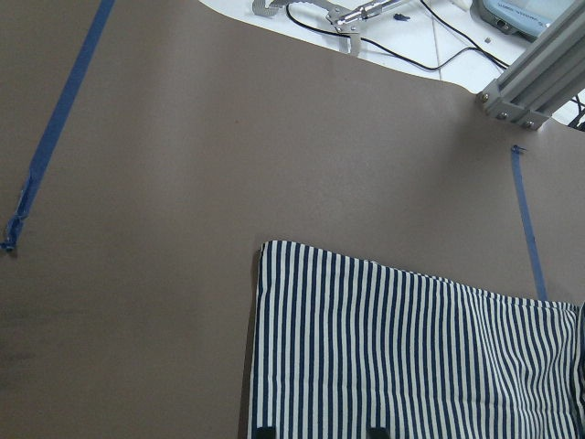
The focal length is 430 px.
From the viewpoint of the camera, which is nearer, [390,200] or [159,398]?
[159,398]

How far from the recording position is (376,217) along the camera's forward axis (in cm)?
34.2

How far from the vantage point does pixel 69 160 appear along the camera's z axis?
0.284 metres

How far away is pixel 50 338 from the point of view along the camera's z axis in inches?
9.30

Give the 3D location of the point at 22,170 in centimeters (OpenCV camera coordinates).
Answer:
(-17.3, -3.3, 27.1)

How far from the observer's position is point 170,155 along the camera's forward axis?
30.8 cm

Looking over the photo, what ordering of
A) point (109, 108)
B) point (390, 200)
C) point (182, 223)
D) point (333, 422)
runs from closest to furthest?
point (333, 422), point (182, 223), point (109, 108), point (390, 200)

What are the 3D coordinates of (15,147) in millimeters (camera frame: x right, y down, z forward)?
(-181, -48, 276)

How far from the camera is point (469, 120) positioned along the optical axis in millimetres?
429

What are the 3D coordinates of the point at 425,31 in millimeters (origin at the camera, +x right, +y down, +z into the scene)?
(206, -296, 660)

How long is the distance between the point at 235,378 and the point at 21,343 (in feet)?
0.392

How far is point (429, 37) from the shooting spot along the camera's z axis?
655 mm

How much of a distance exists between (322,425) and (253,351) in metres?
0.061

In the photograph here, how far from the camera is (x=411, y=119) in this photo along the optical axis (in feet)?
1.325

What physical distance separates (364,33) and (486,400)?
1.655 feet

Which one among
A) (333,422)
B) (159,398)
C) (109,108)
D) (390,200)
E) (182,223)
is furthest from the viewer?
(390,200)

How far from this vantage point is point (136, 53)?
33.8 cm

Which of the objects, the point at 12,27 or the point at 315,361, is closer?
the point at 315,361

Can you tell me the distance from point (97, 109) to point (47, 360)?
174 millimetres

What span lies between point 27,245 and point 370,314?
225 millimetres

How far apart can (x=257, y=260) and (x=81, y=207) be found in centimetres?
11.9

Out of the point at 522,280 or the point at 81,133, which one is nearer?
the point at 81,133

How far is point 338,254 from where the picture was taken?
1.025 ft
